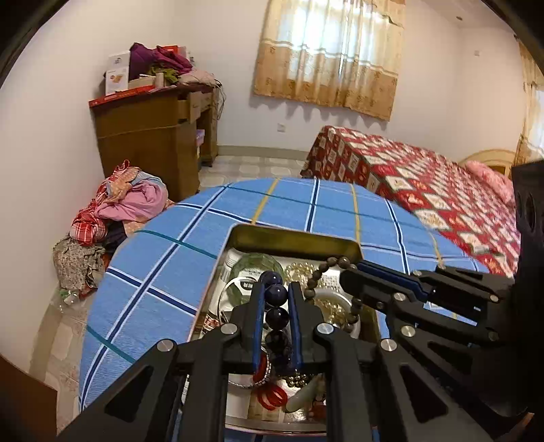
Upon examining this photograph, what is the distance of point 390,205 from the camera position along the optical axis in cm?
38.3

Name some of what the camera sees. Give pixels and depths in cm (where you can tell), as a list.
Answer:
- green bangle (255, 265)
- wooden desk (149, 143): 89.8 cm
- brown bead bracelet (314, 282)
- blue plaid cloth (163, 272): 20.8 cm
- red quilt (424, 180): 62.0 cm
- dark blue bead bracelet (276, 293)

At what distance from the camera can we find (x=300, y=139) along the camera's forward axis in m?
2.074

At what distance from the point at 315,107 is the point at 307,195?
1.938 m

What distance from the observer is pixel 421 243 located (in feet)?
0.974

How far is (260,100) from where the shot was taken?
69.65 inches

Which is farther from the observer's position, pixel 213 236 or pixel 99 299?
pixel 213 236

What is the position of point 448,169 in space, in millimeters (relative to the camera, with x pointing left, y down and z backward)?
(-1235, -464, -1044)

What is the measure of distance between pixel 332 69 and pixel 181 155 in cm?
164.1

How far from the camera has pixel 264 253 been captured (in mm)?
255

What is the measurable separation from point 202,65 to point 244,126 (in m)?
0.817

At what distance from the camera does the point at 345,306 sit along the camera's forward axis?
19.0 cm

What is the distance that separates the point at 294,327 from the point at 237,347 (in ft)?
0.084

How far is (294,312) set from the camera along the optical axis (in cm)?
9.1

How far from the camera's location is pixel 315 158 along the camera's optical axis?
139.3cm

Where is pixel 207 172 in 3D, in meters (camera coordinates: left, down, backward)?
(0.607, -0.560, -1.766)

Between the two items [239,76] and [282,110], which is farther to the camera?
[282,110]

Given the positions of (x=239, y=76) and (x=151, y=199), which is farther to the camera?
(x=239, y=76)
